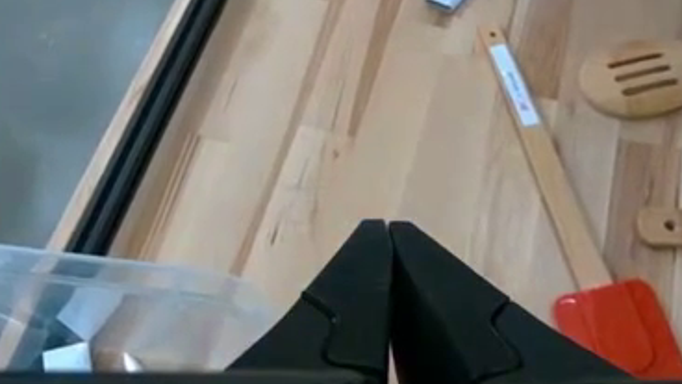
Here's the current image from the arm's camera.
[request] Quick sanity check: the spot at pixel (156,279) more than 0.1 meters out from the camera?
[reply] Yes.
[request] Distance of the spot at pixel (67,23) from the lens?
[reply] Roughly 1.556 meters.
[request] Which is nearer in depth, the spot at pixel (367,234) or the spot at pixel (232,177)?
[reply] The spot at pixel (367,234).
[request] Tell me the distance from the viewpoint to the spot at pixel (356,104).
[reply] Roughly 0.446 meters.
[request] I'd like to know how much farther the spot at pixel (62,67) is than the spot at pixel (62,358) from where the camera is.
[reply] Roughly 1.143 meters.
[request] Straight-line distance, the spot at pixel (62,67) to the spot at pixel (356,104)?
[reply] Roughly 1.306 meters.
